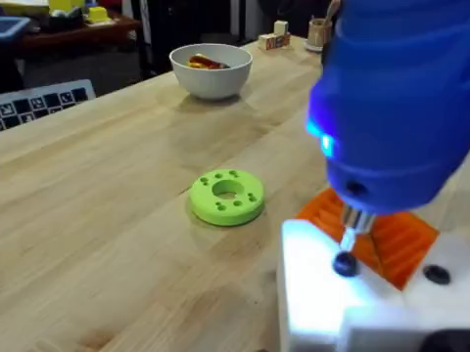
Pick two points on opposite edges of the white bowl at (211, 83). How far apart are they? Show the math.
Real size ≈ 13.2 cm
Edges: (173, 71), (249, 71)
Size in pixels = 249 − 173 = 76 px
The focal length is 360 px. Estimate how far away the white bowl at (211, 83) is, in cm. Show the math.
Distance = focal length × real size / size in pixels = 360 × 13.2 / 76 = 62.5 cm
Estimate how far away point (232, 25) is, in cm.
255.9
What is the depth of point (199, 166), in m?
0.495
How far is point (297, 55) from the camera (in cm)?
92.8
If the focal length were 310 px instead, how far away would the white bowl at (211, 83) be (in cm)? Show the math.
Distance = focal length × real size / size in pixels = 310 × 13.2 / 76 = 53.8 cm
